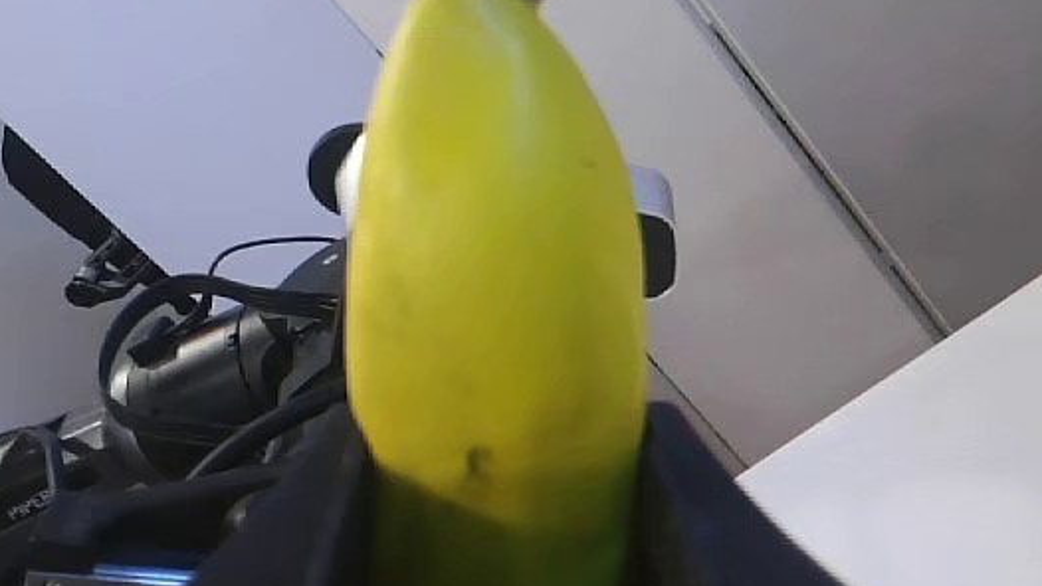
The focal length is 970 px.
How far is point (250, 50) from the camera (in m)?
1.132
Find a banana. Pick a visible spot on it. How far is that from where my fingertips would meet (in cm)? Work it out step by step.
Where the fingertips would meet: at (497, 429), depth ≈ 12.1 cm
Banana: at (496, 272), depth ≈ 8.9 cm
Ahead = object depth - fingertip depth = 8.9 - 12.1 = -3.2 cm
Right of the fingertips ≈ 0.0 cm
Down from the fingertips ≈ -2.1 cm
Distance = √(ahead² + right² + down²) = √((-3.2)² + 0.0² + (-2.1)²) = 3.8 cm
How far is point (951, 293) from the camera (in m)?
1.319
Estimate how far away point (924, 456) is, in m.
0.697
